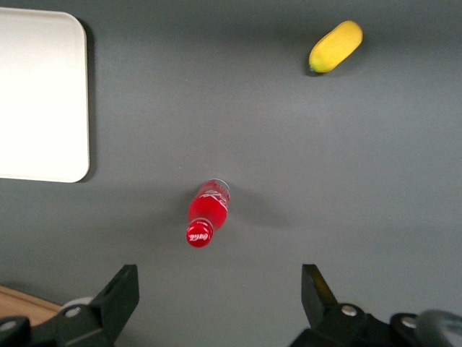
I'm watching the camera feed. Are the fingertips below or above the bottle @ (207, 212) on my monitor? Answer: Below
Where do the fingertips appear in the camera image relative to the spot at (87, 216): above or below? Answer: Below
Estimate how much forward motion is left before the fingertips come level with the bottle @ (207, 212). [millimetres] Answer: 185 millimetres
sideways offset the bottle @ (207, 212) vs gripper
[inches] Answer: Left: 1.0 inches
